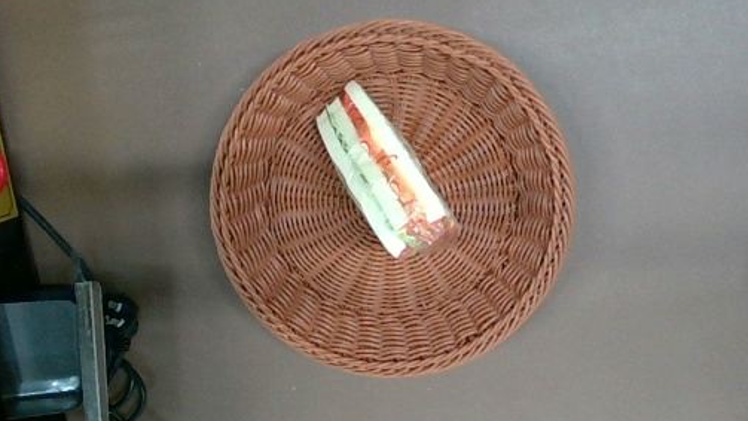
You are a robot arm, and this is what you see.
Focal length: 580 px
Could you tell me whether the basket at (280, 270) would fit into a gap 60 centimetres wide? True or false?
true
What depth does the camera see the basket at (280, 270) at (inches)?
~20.5 inches
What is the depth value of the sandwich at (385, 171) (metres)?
~0.411 metres
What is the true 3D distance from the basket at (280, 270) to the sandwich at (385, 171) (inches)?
~6.4 inches
